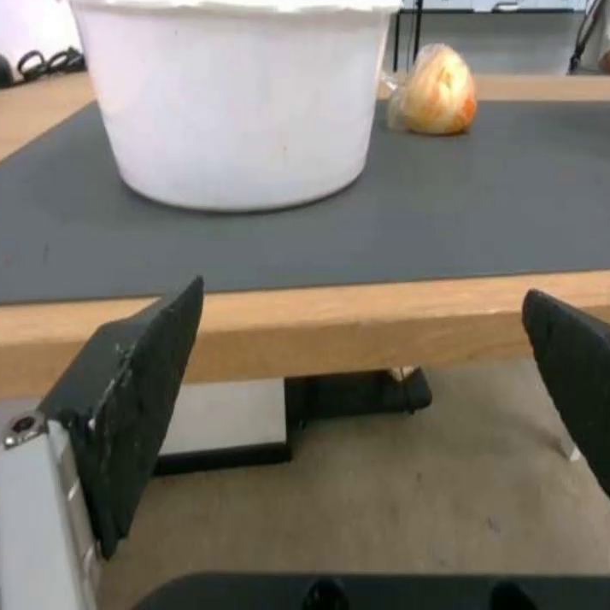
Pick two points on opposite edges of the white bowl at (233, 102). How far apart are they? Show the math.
Real span ≈ 18.0 cm
Edge pixels: (99, 102), (374, 102)
Span in pixels = 374 - 99 = 275 px
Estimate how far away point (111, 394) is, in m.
0.08
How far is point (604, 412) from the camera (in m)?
0.09
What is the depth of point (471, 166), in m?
0.36
